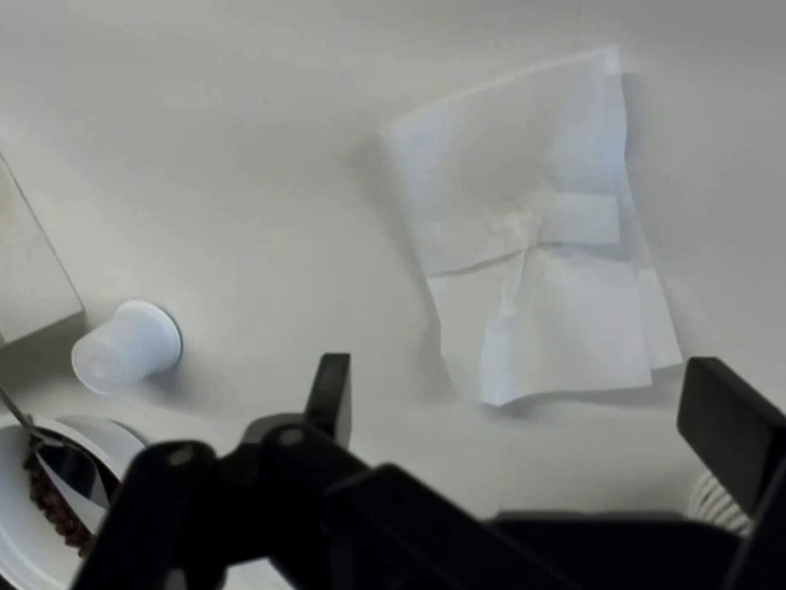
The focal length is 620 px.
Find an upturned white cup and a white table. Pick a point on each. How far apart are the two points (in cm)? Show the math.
Upturned white cup: pixel (128, 345), depth ≈ 36.3 cm
White table: pixel (243, 194), depth ≈ 35.3 cm
Gap in the image plane ≈ 11.2 cm
Depth gap = 36.3 - 35.3 = 1.0 cm
Total distance = √(gap in the image plane² + depth gap²) = √(11.2² + 1.0²) = 11.2 cm
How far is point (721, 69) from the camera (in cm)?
27.2
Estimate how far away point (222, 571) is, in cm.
11.3
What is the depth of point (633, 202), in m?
0.297
